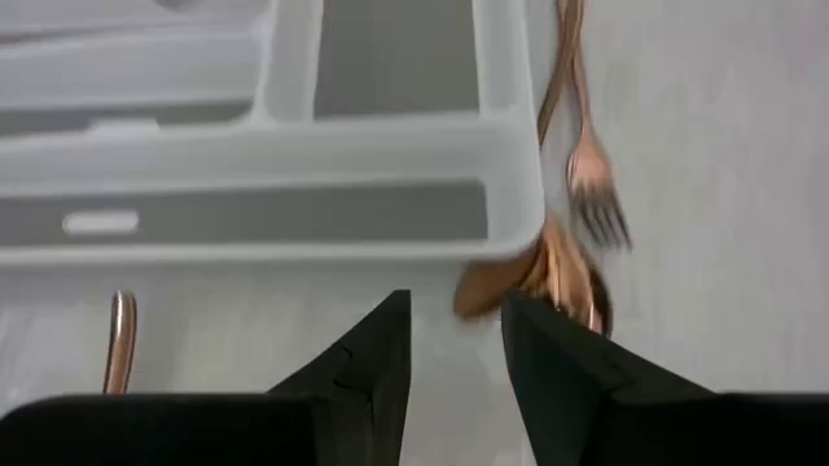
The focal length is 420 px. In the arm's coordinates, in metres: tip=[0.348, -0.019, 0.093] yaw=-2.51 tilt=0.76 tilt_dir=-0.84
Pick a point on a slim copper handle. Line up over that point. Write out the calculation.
Slim copper handle: at (122, 325)
Spot straight below the gripper: (455, 352)
Offset right in the image ≈ -0.161 m
Offset up in the image ≈ 0.011 m
Image right, in the arm's axes = (cos(yaw), sin(yaw)) = (cos(-2.51), sin(-2.51)) = (-0.807, -0.590)
Image up, in the arm's axes = (-sin(yaw), cos(yaw)) = (0.590, -0.807)
Move = offset right * image right + offset up * image up = -0.161 * (-0.807, -0.590) + 0.011 * (0.590, -0.807) = (0.136, 0.086) m
Goal = tip + move = (0.348, -0.019) + (0.136, 0.086) = (0.484, 0.067) m
Length of the move = sqrt(0.136^2 + 0.086^2) = 0.161 m
Already lined up (within 0.02 m)? 0.161 >= 0.02, so no
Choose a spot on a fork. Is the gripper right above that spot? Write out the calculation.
Fork: at (591, 188)
Spot straight below the gripper: (455, 352)
Offset right in the image ≈ 0.073 m
Offset up in the image ≈ 0.081 m
Image right, in the arm's axes = (cos(yaw), sin(yaw)) = (cos(-2.51), sin(-2.51)) = (-0.807, -0.590)
Image up, in the arm's axes = (-sin(yaw), cos(yaw)) = (0.590, -0.807)
Move = offset right * image right + offset up * image up = 0.073 * (-0.807, -0.590) + 0.081 * (0.590, -0.807) = (-0.011, -0.108) m
Goal = tip + move = (0.348, -0.019) + (-0.011, -0.108) = (0.337, -0.127) m
Length of the move = sqrt((-0.011)^2 + (-0.108)^2) = 0.109 m
Lined up (within 0.02 m)? 0.109 >= 0.02, so no
